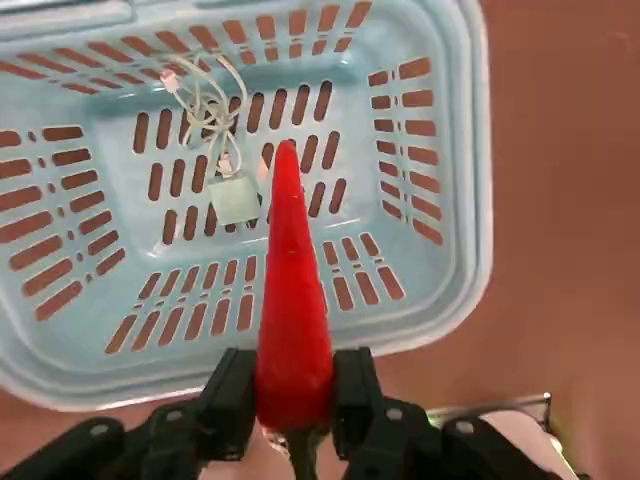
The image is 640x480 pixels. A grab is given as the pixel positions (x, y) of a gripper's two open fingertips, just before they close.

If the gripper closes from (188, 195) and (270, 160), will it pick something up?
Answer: No

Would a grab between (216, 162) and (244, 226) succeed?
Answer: Yes

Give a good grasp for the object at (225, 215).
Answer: [[207, 215], [264, 174]]

